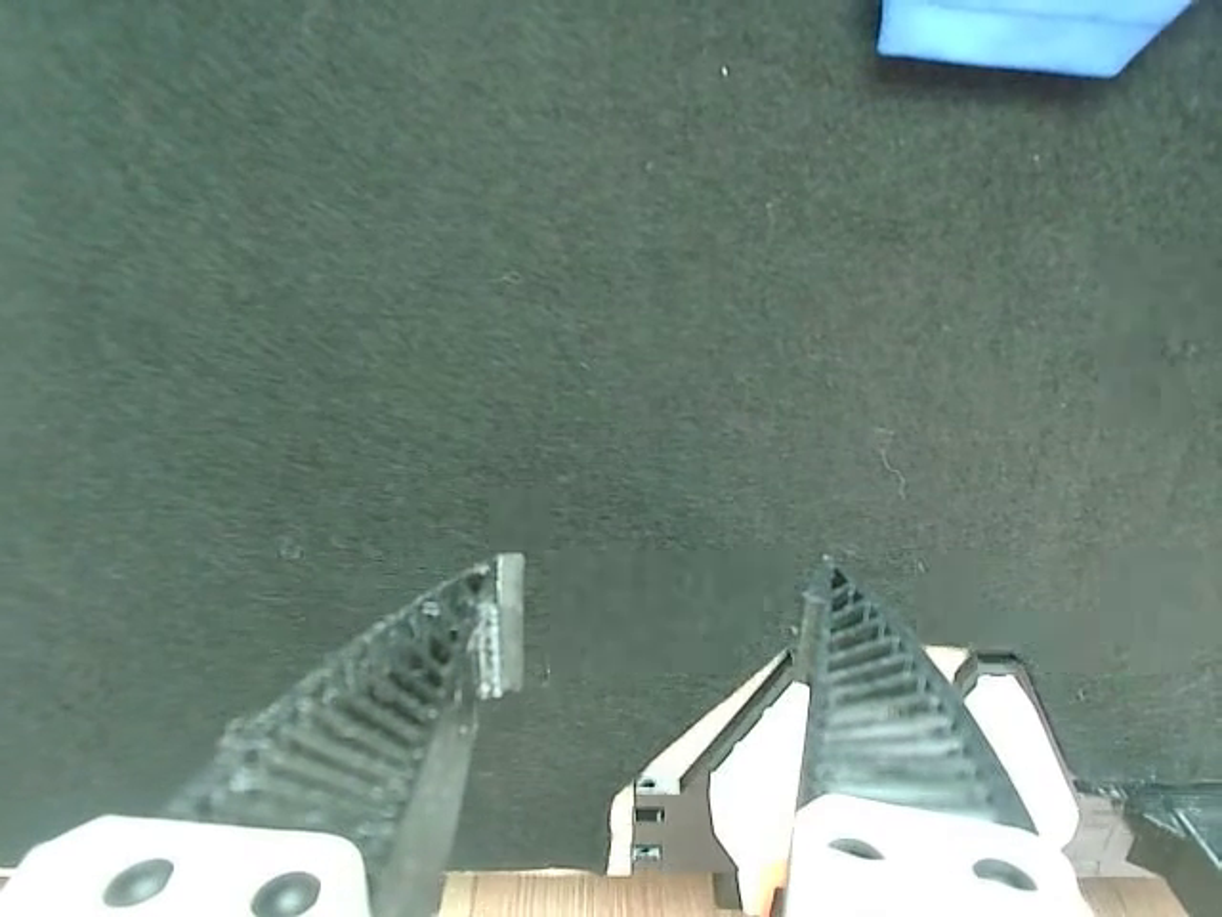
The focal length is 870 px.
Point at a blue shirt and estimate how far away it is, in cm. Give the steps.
Pixel: (1020, 33)
Edges: (877, 39), (1154, 39)
Span in the image = 1154 - 877 = 277 px
Actual span ~ 6.0 cm
Depth = focal length * actual span / span in the image = 870 * 6.0 / 277 = 18.8 cm
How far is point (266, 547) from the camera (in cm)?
25.1
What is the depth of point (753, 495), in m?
0.243
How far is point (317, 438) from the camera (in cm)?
23.7
